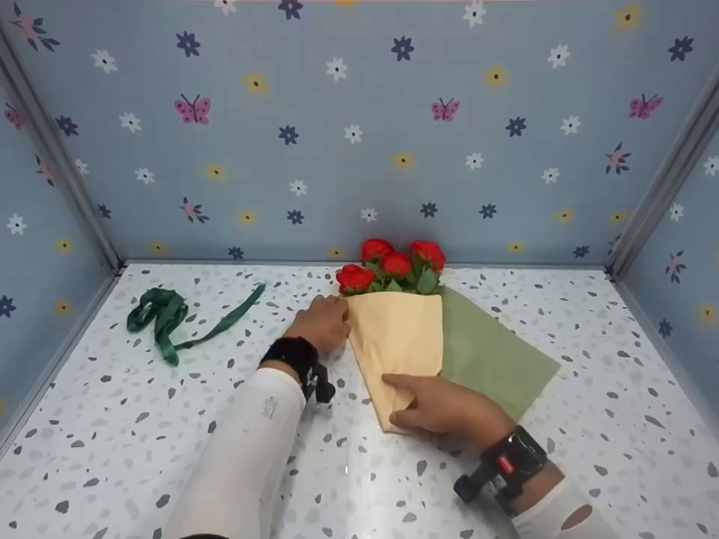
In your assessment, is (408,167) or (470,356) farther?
(408,167)

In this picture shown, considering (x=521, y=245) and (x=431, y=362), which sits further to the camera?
(x=521, y=245)

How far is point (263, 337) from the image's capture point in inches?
29.99

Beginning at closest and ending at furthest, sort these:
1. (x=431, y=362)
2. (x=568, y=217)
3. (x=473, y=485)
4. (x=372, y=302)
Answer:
(x=473, y=485) → (x=431, y=362) → (x=372, y=302) → (x=568, y=217)

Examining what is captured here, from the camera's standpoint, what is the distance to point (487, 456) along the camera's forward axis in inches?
19.86

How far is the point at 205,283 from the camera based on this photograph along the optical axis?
2.850ft

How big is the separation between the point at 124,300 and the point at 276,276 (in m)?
0.309

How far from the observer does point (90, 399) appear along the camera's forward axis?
66.2 centimetres

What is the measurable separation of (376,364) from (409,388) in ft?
0.306

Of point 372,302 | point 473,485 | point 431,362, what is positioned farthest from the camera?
point 372,302

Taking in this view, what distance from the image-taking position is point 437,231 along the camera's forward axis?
902 mm

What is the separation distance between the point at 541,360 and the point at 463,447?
243 mm

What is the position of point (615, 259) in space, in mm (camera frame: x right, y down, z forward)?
(622, -24, 942)

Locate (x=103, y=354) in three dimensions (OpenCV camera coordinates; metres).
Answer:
(-0.466, 0.156, 0.730)

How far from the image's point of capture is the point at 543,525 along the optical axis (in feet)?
1.478

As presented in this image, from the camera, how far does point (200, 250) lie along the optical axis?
37.48 inches

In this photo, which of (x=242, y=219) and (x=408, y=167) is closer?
(x=408, y=167)

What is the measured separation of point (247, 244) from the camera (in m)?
0.933

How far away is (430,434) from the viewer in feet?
1.964

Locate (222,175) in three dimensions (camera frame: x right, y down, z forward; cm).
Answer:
(-28.2, -19.4, 82.5)

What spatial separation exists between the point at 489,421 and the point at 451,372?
0.191 metres

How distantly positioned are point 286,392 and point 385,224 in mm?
484

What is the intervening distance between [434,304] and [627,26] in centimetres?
56.6
